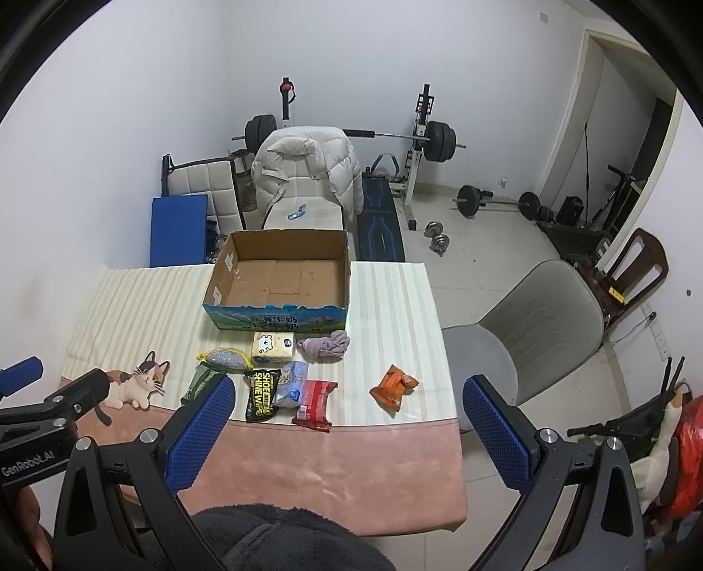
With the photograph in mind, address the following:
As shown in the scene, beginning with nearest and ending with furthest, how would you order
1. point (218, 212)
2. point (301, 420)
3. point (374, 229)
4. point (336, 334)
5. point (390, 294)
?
point (301, 420) → point (336, 334) → point (390, 294) → point (218, 212) → point (374, 229)

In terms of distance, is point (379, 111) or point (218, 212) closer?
point (218, 212)

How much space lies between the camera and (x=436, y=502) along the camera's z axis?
1.308 feet

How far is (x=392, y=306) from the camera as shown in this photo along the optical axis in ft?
2.329

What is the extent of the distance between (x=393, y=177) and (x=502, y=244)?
1.094 metres

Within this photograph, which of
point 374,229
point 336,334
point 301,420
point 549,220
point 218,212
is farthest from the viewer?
point 549,220

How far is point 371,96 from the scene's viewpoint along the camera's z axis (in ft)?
5.616

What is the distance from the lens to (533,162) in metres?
2.046

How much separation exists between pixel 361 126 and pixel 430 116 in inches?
22.06

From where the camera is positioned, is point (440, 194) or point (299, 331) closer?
point (299, 331)

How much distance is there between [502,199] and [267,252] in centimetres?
256.3

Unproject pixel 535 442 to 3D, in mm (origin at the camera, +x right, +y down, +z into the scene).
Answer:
(61, 50, 63)

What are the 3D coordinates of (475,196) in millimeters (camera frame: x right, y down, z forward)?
(1040, -762, 2056)

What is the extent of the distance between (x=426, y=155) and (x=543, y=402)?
181.7 centimetres

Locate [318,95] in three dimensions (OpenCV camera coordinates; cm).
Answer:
(-24.3, -143.6, 168.9)

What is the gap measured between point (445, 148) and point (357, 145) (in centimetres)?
73.7

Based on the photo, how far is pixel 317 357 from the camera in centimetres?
60.5

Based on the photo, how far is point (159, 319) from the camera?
2.093 ft

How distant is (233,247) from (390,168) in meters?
1.817

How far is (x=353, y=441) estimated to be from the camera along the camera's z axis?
485 millimetres

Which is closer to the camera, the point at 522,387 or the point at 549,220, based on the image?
the point at 522,387

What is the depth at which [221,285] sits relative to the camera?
653 mm

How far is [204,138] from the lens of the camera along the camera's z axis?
1.373 meters
